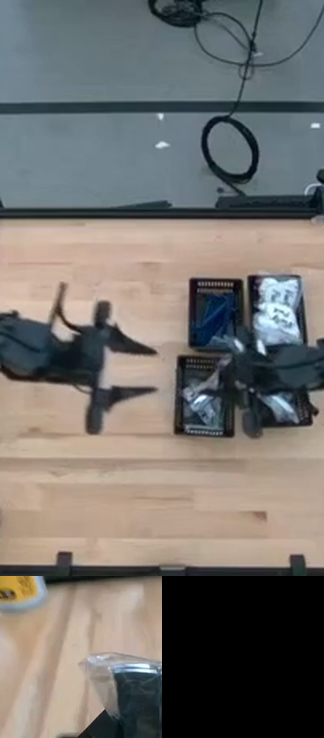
Operator: The spot at [75, 711] vs the spot at [27, 656]: is the first one farther from the camera?
[1] Yes
[2] No
Robot: 2
Operator: depth of the spot at [71, 587]
[1] 54 cm
[2] 26 cm
Robot: 1
Operator: i need the depth for the spot at [44, 705]
[1] 15 cm
[2] 30 cm
Robot: 2
